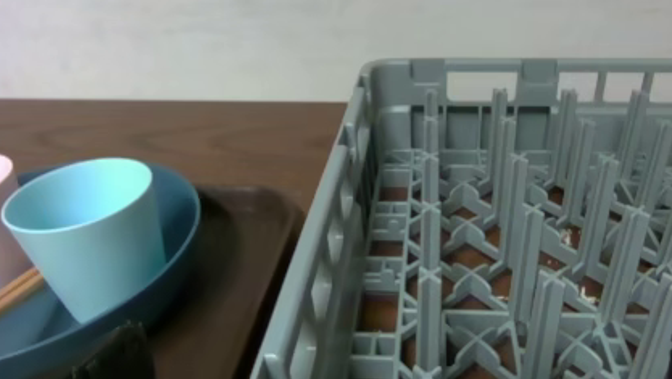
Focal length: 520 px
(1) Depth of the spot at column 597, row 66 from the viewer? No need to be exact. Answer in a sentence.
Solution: The spot at column 597, row 66 sits 42 centimetres from the camera.
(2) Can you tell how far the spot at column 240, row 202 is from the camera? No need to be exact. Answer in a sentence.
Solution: The spot at column 240, row 202 sits 45 centimetres from the camera.
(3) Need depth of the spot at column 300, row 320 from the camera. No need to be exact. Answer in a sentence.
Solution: By my estimate, the spot at column 300, row 320 is 21 centimetres from the camera.
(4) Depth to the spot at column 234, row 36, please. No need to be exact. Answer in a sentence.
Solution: The distance between the camera and the spot at column 234, row 36 comes out to 61 centimetres.
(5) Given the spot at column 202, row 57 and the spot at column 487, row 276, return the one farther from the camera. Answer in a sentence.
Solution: Of the spot at column 202, row 57 and the spot at column 487, row 276, the more remote from the camera is the spot at column 202, row 57.
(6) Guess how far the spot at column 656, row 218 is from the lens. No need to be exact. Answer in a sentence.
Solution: The spot at column 656, row 218 is at a depth of 37 centimetres.
